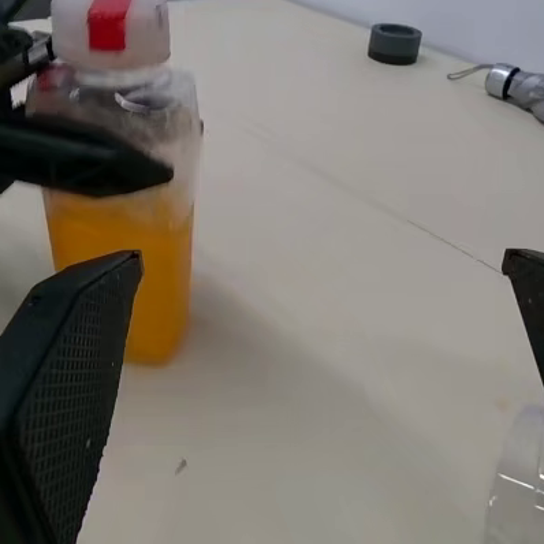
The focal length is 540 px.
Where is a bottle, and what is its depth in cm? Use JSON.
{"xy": [114, 82], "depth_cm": 19.8}
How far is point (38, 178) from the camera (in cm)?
19.9
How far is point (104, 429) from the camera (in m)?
0.080
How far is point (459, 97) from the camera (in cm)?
59.7
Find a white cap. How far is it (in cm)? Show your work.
Pixel: (104, 28)
Opposite edges: (53, 28), (168, 28)
Span in pixels = 168 - 53 = 115 px
Physical span ≈ 4.1 cm
Distance from the camera = focal length · physical span / span in pixels = 540 · 4.1 / 115 = 19.3 cm
